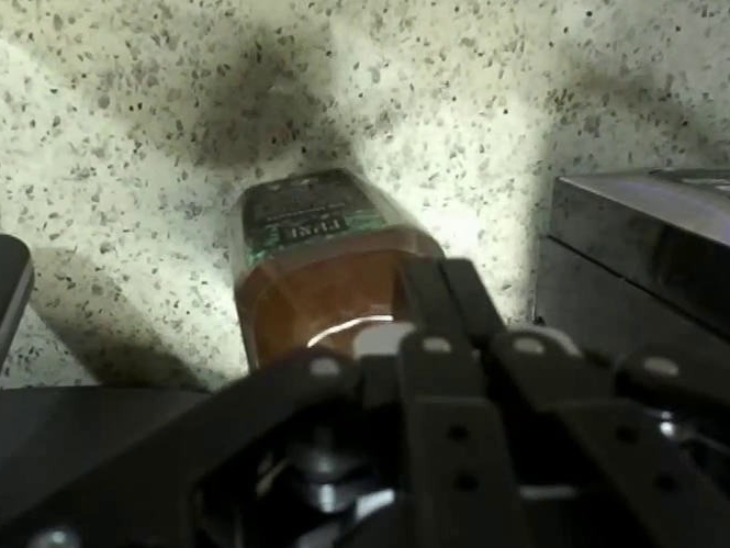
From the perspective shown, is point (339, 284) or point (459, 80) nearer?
point (339, 284)

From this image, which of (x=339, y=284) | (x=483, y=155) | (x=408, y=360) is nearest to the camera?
(x=408, y=360)

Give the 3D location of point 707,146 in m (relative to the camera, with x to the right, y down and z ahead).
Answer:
(0.156, -0.059, 0.381)

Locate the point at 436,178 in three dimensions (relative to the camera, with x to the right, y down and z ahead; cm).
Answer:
(3.1, -4.3, 35.9)

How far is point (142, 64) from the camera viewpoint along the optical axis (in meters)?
0.32

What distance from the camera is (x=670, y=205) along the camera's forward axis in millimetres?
273

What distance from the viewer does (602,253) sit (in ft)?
0.99

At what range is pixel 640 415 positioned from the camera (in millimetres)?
107

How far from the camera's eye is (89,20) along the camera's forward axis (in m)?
0.31

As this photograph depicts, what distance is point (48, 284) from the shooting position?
337 millimetres

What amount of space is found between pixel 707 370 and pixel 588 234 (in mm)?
192

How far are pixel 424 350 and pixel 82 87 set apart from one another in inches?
9.58

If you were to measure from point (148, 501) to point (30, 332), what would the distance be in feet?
0.91

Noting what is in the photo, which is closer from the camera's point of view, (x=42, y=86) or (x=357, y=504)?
(x=357, y=504)

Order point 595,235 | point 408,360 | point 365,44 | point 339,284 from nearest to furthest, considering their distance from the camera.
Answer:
point 408,360 → point 339,284 → point 595,235 → point 365,44

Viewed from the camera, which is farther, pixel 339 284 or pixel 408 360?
pixel 339 284

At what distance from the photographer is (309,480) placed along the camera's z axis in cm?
12.3

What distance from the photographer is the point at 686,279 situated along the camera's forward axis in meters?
0.25

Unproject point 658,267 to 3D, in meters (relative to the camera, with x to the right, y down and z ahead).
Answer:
(0.093, -0.002, 0.266)

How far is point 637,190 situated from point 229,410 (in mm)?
222

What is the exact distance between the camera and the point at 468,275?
16.1cm

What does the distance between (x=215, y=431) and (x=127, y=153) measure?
0.811 feet

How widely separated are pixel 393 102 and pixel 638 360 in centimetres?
23.4
